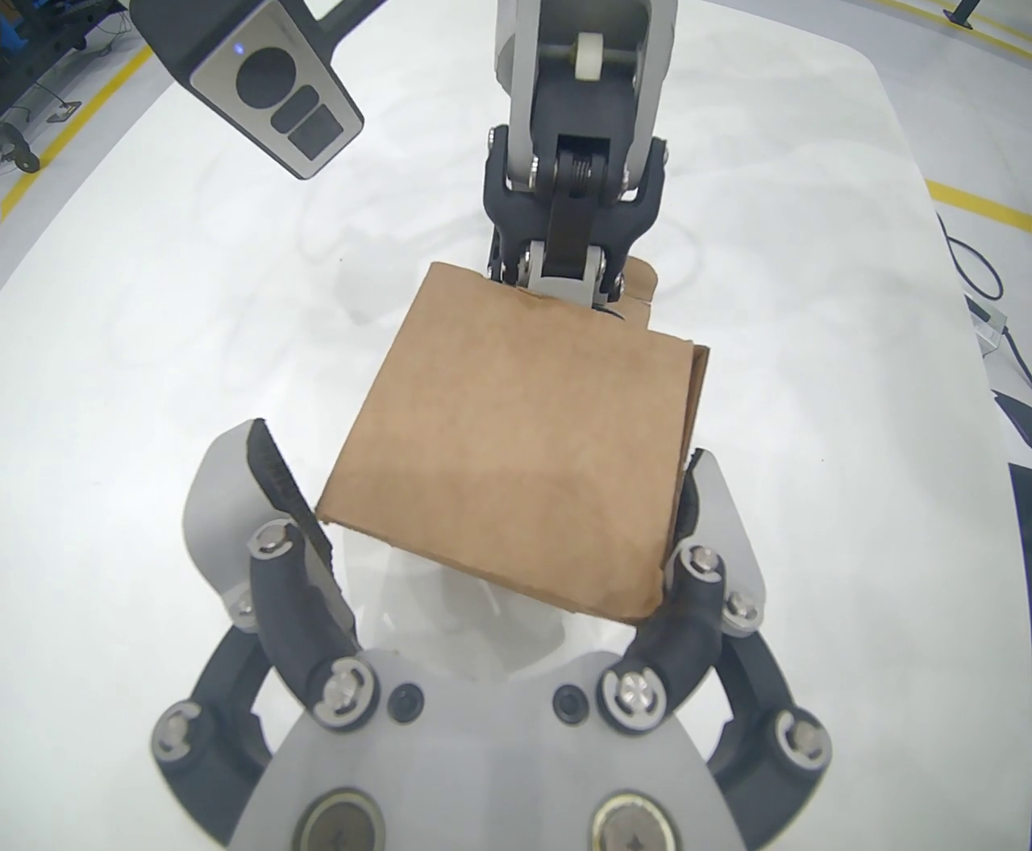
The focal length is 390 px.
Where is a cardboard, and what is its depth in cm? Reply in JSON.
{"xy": [518, 442], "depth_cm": 9.3}
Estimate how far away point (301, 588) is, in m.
0.071
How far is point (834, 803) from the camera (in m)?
0.132
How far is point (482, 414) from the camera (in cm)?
9.5
